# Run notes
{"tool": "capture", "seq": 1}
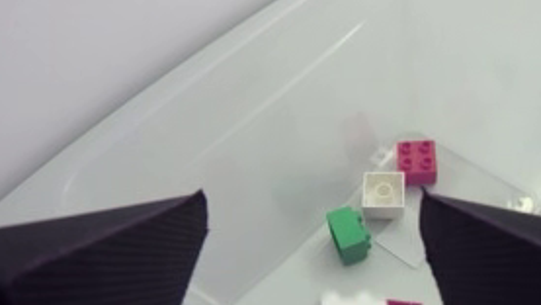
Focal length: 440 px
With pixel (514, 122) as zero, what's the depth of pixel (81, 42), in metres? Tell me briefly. Pixel (81, 42) sits 0.138 m further back.
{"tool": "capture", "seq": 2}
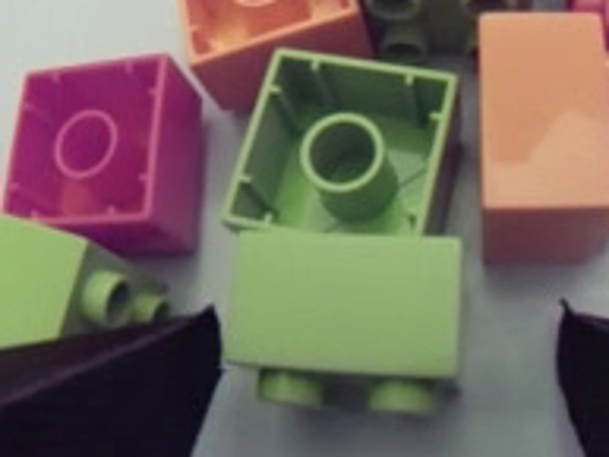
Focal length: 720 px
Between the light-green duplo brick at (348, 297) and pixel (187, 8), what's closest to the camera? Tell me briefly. The light-green duplo brick at (348, 297) sits closer.
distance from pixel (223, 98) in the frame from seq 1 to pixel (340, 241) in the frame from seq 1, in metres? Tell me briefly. 0.137 m
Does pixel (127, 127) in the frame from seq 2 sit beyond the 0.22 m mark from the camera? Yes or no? No
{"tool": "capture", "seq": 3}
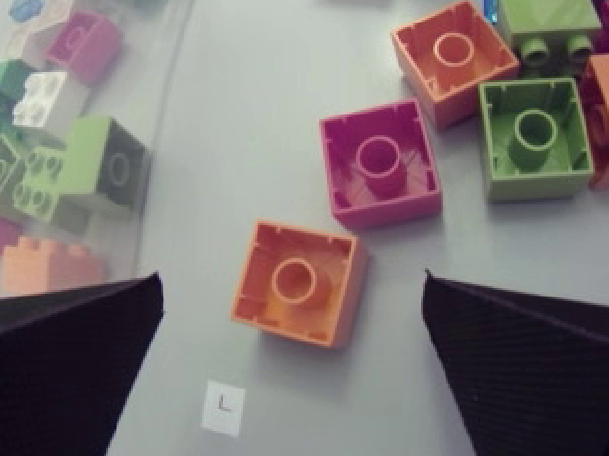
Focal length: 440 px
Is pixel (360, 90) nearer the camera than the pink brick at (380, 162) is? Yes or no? No
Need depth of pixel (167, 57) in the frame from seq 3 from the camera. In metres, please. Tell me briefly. I'd estimate 0.182 m.
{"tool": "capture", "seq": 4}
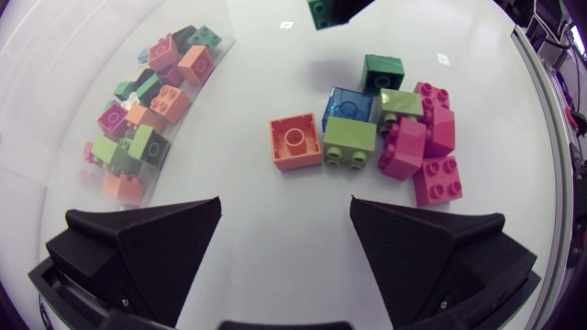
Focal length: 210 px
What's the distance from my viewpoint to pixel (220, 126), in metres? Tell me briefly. 0.180 m.
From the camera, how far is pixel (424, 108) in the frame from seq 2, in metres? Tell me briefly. 0.117 m or so.
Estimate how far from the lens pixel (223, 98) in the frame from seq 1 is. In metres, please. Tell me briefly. I'd estimate 0.233 m.
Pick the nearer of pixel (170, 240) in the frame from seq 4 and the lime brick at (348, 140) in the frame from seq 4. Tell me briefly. The closer one is pixel (170, 240) in the frame from seq 4.
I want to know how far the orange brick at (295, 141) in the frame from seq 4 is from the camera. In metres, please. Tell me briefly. I'd estimate 0.145 m.
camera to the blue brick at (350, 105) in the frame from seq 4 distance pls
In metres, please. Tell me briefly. Close to 0.142 m.
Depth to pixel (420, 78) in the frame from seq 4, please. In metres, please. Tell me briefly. I'd estimate 0.165 m.
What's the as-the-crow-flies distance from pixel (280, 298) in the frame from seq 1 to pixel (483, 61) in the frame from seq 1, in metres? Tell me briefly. My estimate is 0.228 m.
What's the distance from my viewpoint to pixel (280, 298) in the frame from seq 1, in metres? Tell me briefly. Roughly 0.323 m.
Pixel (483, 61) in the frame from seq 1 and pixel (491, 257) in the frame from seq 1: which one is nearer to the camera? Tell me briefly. Closer: pixel (491, 257) in the frame from seq 1
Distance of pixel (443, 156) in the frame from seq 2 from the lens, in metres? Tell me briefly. About 0.108 m from the camera.
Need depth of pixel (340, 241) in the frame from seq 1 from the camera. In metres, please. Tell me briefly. Pixel (340, 241) in the frame from seq 1 sits about 0.304 m away.
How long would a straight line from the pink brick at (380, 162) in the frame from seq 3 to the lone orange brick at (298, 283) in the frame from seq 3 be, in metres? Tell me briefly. Around 0.044 m, point to point.
